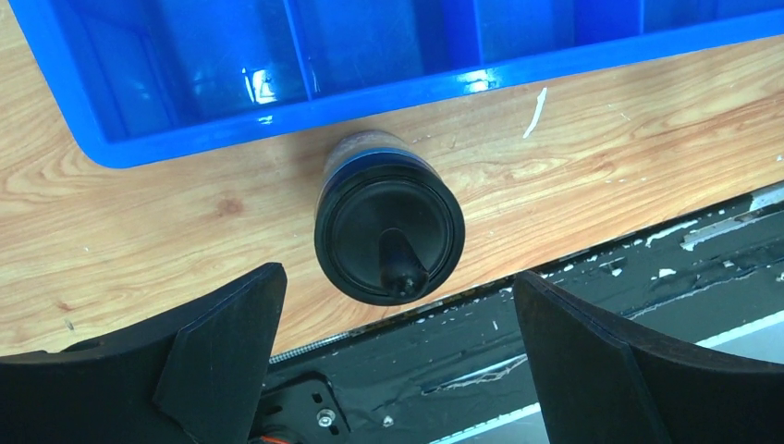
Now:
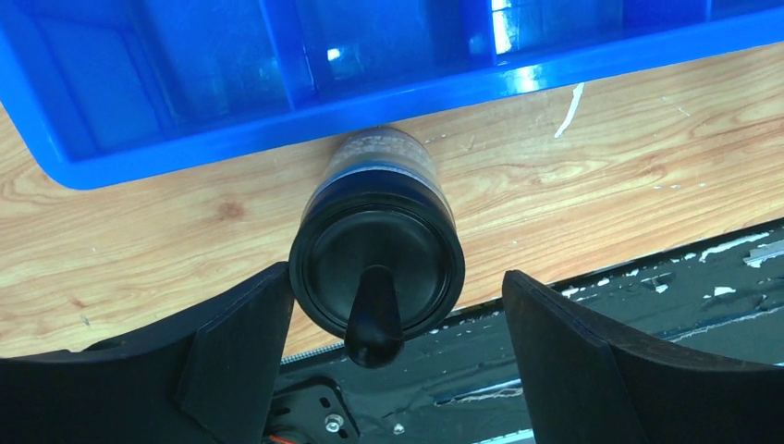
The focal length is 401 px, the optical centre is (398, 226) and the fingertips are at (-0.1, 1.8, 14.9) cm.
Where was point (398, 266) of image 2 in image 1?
[409, 229]
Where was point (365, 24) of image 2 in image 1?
[361, 36]
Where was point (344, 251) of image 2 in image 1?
[361, 219]
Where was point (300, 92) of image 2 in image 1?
[312, 87]
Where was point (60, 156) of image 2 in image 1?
[101, 137]
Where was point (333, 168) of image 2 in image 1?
[333, 163]
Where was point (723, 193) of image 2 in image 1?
[660, 186]
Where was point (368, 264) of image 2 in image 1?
[384, 228]
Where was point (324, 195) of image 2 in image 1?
[341, 174]
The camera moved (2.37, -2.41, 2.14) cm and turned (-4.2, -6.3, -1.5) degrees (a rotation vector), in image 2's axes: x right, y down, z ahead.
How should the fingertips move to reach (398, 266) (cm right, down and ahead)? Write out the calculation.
Match in image 1: (409, 229)
Lens distortion: small
Corrected for the turn = (409, 229) rotated by (4.2, 6.3, 1.5) degrees = (454, 200)
Parallax in y = 200 - 266 = -66 px
Pixels from centre = 200 - 226 = -26 px
Depth = (focal length × move down - pixels from centre × move ahead) / parallax = (401 × (-2.41) - (-26) × 2.14) / (-66) = (-966.41 - (-55.64)) / (-66) = -910.77 / (-66) = 13.8 cm
Right of the camera = (x - centre x) × depth / focal length = (398 - 398) × 13.8 / 401 = 0.0 cm
Down from the camera = (y - centre y) × depth / focal length = (266 - 226) × 13.8 / 401 = 1.4 cm
From the fingertips = (right, down, depth) - fingertips = (0.0, 1.4, 13.8) - (-0.1, 1.8, 14.9) = (0.1, -0.4, -1.1) cm
Would the fingertips close on that exact spot? maybe
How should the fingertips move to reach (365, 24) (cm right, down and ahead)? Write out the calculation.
Match in image 1: (361, 36)
Lens distortion: small
Corrected for the turn = (361, 36) rotated by (4.2, 6.3, 1.5) degrees = (410, -1)
Parallax in x = 410 - 365 = 45 px
Pixels from centre = 410 - 398 = 12 px
Depth = (focal length × move right - pixels from centre × move ahead) / parallax = (401 × 2.37 - 12 × 2.14) / 45 = (950.37 - 25.68) / 45 = 924.69 / 45 = 20.5 cm
Right of the camera = (x - centre x) × depth / focal length = (365 - 398) × 20.5 / 401 = -1.7 cm
Down from the camera = (y - centre y) × depth / focal length = (24 - 226) × 20.5 / 401 = -10.3 cm
From the fingertips = (right, down, depth) - fingertips = (-1.7, -10.3, 20.5) - (-0.1, 1.8, 14.9) = (-1.6, -12.1, 5.6) cm
Would the fingertips close on that exact spot? no
